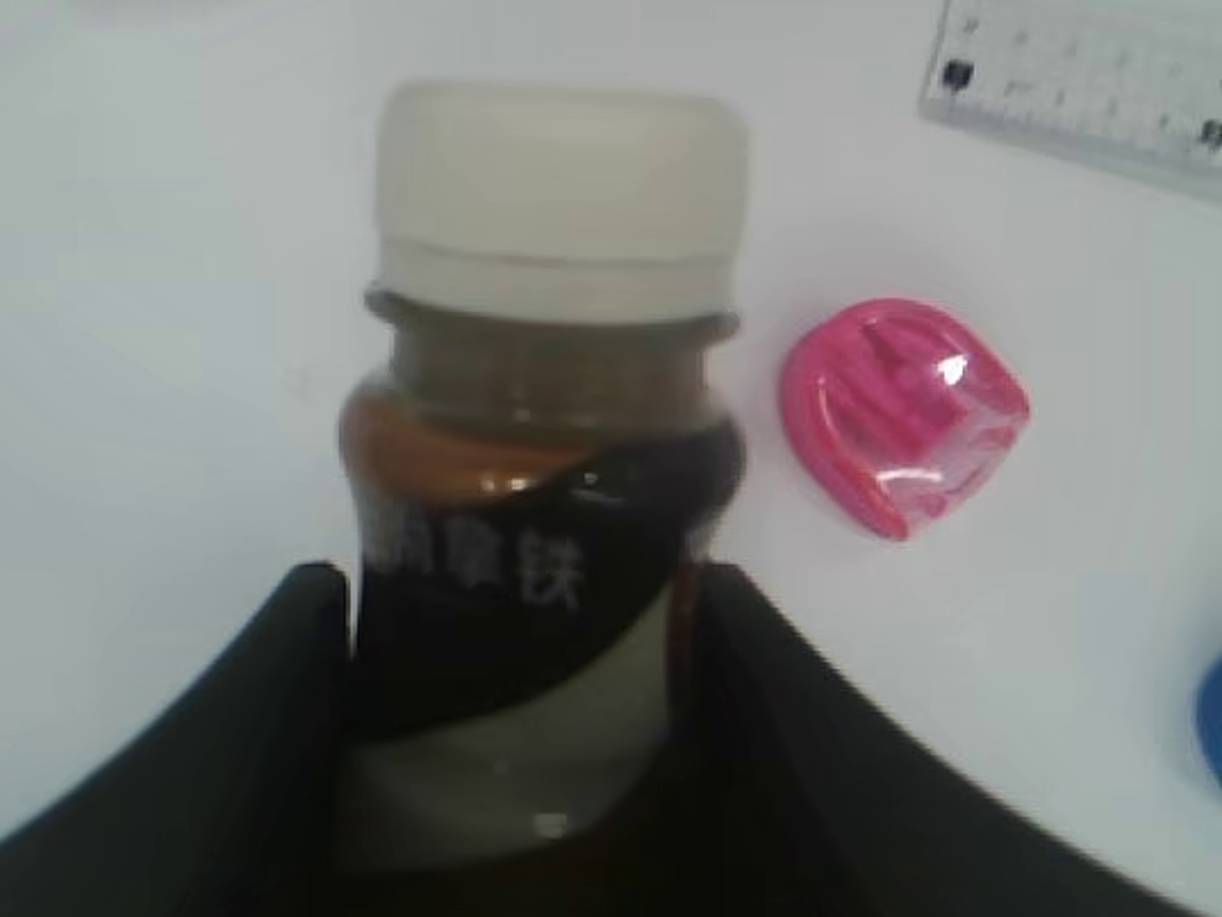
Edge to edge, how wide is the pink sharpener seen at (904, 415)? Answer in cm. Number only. 4
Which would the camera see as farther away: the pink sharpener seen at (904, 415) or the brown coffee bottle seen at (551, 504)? pink sharpener
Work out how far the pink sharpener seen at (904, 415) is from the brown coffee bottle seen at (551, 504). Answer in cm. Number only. 13
